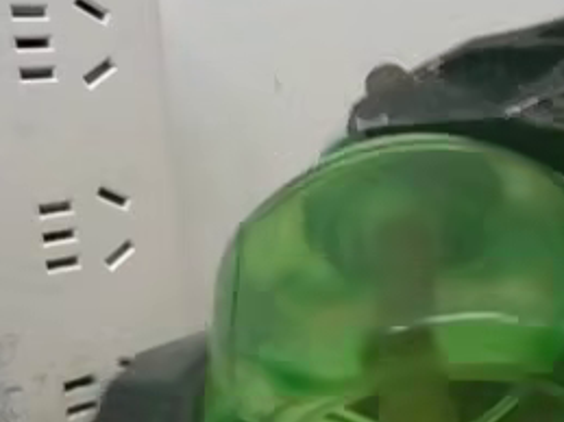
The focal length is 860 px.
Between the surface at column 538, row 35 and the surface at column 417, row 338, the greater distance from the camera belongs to the surface at column 538, row 35.
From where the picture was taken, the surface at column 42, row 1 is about 19.6 centimetres away.
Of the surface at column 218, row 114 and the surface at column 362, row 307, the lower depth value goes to the surface at column 362, row 307.
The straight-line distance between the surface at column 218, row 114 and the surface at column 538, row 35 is 17.7 centimetres.
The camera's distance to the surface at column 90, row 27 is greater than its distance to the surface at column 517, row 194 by 12.7 centimetres.
